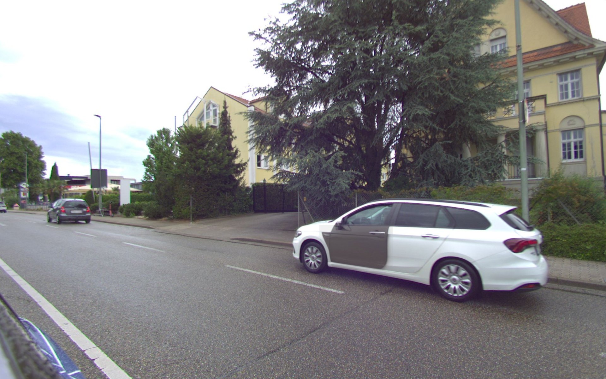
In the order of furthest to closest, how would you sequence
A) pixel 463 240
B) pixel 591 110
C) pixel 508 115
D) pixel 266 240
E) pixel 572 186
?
pixel 508 115 > pixel 591 110 > pixel 266 240 > pixel 572 186 > pixel 463 240

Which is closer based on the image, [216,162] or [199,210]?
[199,210]

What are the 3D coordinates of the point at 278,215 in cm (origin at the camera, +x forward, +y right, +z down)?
(1997, -123, 168)

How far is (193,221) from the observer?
60.6 feet

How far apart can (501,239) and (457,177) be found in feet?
29.4

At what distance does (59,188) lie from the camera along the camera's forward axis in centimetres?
4180

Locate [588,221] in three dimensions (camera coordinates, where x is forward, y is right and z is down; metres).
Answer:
(3.71, 3.42, 0.38)

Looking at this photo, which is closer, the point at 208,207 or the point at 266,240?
the point at 266,240

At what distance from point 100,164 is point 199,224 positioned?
1677 centimetres

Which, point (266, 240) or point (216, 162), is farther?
point (216, 162)

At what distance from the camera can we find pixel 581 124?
17.4 m

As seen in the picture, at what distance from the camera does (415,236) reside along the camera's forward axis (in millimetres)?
4920

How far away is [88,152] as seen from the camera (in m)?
31.6

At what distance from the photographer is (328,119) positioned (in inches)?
445

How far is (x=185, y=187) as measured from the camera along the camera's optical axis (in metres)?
18.5

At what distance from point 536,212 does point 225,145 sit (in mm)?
20078

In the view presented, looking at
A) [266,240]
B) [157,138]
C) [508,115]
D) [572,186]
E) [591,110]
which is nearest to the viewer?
[572,186]

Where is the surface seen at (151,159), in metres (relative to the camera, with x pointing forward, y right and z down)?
(47.06, -22.01, -4.19)

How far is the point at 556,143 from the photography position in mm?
17951

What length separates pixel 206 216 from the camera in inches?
757

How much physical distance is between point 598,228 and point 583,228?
0.45 ft

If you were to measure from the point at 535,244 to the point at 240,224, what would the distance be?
574 inches

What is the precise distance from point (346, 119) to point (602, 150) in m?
15.0
